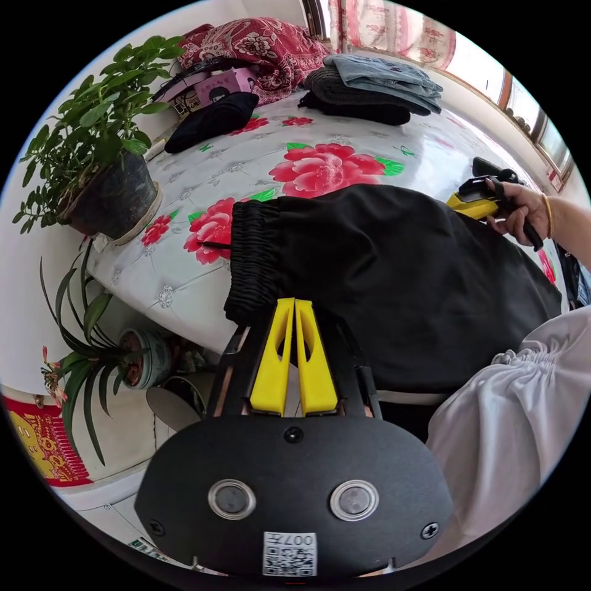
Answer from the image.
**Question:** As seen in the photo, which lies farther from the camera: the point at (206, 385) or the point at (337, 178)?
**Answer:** the point at (206, 385)

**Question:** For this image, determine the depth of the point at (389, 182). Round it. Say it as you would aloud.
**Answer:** twenty-four centimetres

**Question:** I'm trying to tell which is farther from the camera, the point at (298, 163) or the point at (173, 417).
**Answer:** the point at (173, 417)

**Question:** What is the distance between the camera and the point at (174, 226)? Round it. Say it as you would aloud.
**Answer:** twenty-six centimetres

